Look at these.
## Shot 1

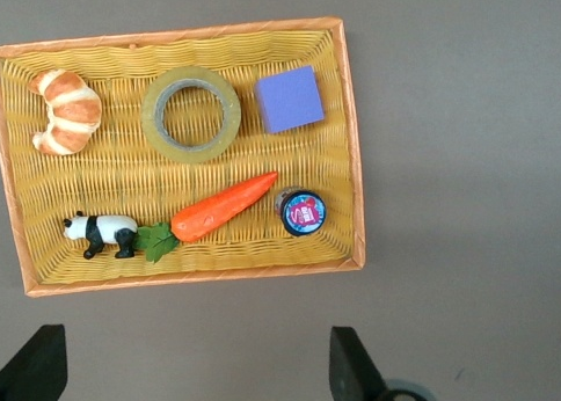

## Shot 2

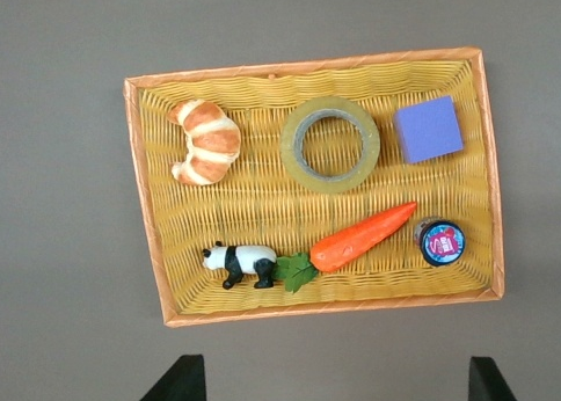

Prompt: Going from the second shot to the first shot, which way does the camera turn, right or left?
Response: right

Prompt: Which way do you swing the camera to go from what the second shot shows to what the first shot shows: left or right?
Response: right

